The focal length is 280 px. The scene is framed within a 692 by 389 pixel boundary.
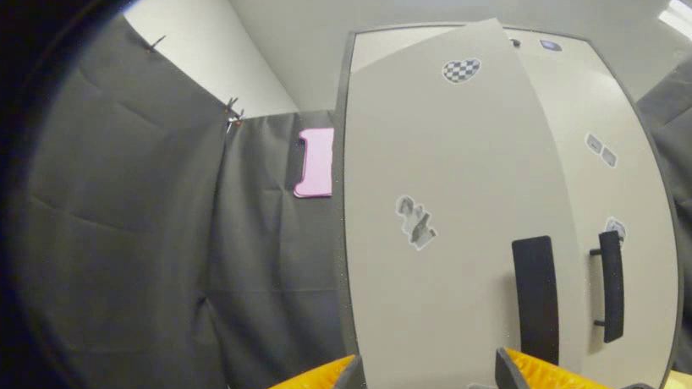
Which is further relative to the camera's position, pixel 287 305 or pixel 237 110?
pixel 237 110

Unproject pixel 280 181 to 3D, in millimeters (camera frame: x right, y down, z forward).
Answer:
(-270, -63, 1083)

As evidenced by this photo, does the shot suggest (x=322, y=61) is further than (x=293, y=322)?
Yes

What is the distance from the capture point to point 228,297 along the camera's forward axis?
2.850 feet

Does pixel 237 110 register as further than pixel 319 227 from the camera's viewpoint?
Yes

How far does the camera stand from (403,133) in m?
0.328

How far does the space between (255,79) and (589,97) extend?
7.998ft

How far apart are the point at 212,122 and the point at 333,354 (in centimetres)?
118.5

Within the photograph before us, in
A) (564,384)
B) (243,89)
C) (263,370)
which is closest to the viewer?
(564,384)

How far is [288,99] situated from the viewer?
2.818 metres

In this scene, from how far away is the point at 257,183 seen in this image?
3.561 ft

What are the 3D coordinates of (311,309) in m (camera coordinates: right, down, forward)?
(-0.136, 0.424, 0.832)

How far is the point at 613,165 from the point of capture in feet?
0.819

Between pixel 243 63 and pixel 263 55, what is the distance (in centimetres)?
40.0

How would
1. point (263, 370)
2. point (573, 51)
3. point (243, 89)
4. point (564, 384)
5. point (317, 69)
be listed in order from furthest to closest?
point (317, 69), point (243, 89), point (263, 370), point (573, 51), point (564, 384)

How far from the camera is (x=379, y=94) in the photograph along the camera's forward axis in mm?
380

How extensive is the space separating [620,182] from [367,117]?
0.397 meters

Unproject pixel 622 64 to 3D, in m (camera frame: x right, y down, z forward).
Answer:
(1.908, -1.271, 0.983)

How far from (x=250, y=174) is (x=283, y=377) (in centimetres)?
89.4

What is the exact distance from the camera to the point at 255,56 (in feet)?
6.968

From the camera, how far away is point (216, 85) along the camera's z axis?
5.365 ft

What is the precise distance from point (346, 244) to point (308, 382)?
254 mm

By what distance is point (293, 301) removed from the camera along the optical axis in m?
0.852
